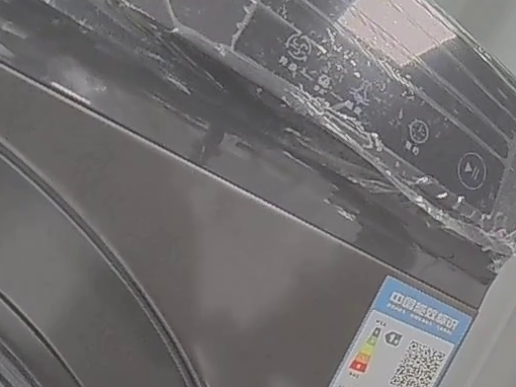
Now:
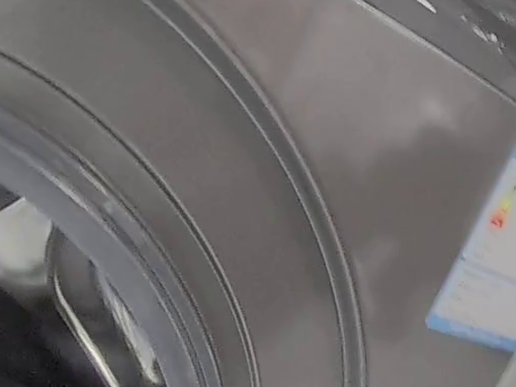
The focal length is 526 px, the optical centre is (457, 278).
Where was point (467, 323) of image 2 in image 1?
out of view
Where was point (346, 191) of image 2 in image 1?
[210, 347]
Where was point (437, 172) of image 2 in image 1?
[297, 326]
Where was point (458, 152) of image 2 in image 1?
[318, 307]
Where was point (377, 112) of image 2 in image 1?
[237, 276]
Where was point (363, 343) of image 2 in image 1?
out of view
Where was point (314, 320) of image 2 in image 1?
out of view
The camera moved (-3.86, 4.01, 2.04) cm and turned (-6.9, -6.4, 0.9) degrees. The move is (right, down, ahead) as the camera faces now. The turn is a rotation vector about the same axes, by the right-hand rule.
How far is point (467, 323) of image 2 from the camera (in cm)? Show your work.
Match in image 1: out of view, so can't triangulate
Estimated depth ≈ 26.7 cm
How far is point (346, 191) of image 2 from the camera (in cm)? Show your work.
Match in image 1: (210, 347)
Lens distortion: too large to triangulate
Estimated depth ≈ 21.1 cm
